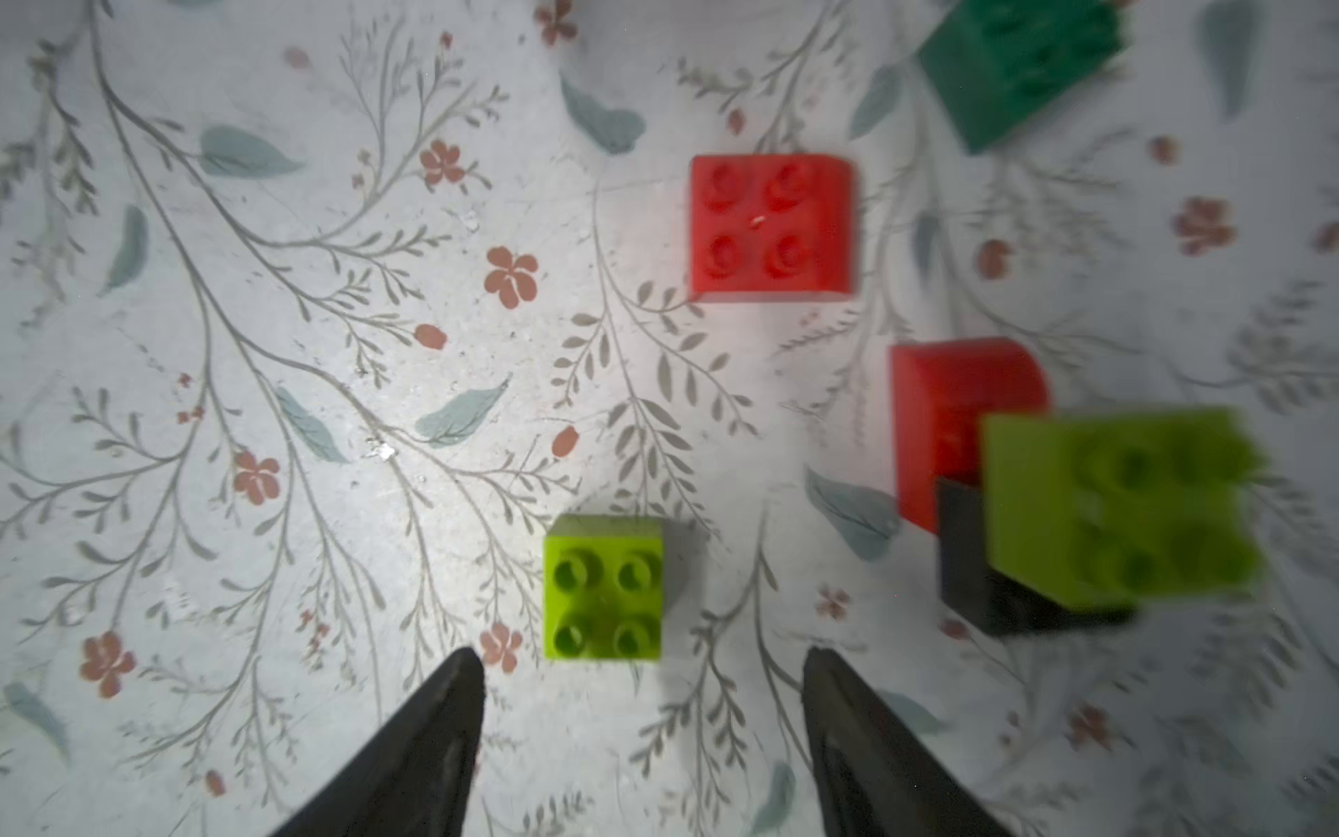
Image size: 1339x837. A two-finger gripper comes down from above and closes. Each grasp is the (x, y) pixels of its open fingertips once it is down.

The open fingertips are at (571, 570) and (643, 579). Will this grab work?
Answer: No

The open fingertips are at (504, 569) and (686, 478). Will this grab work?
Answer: Yes

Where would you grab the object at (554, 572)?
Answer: [[520, 573], [696, 574]]

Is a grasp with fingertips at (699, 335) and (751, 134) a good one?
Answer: Yes

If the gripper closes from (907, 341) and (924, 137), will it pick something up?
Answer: No

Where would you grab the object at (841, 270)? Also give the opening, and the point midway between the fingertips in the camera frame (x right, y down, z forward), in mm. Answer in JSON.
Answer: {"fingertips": [[770, 340], [773, 135]], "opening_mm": 53, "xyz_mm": [35, -45, 133]}

